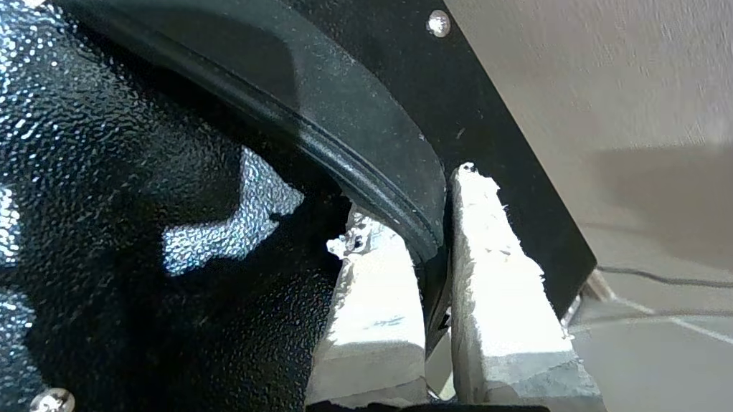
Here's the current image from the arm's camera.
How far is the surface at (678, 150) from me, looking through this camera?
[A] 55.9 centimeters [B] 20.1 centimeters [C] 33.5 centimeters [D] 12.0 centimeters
[C] 33.5 centimeters
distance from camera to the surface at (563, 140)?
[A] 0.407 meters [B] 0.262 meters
[A] 0.407 meters
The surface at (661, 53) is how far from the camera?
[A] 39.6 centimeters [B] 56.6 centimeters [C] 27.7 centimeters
[C] 27.7 centimeters
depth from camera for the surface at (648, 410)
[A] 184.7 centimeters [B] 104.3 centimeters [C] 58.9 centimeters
[C] 58.9 centimeters
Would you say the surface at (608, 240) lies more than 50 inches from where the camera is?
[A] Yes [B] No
[B] No
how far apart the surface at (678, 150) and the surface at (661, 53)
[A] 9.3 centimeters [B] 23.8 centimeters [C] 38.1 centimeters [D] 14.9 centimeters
[A] 9.3 centimeters
